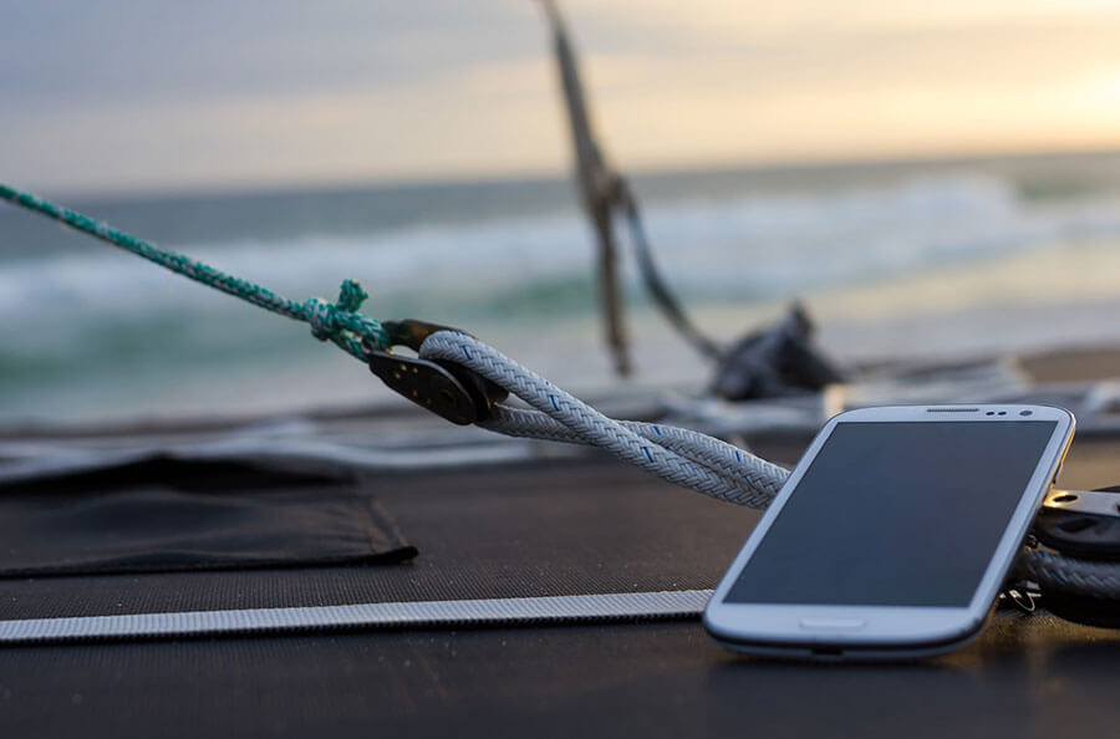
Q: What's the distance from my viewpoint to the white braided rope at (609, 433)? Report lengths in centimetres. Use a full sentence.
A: Looking through the camera, the white braided rope at (609, 433) is about 66.0 centimeters away.
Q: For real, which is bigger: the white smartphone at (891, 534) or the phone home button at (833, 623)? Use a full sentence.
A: Of the white smartphone at (891, 534) and the phone home button at (833, 623), the bigger one in real life is the white smartphone.
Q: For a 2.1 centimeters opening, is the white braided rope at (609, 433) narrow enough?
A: yep
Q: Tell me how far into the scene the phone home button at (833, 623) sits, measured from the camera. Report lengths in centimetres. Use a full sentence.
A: From where the picture was taken, the phone home button at (833, 623) is about 55.2 centimeters away.
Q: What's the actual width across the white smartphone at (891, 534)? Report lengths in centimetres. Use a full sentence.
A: The real width of the white smartphone at (891, 534) is roughly 7.8 centimeters.
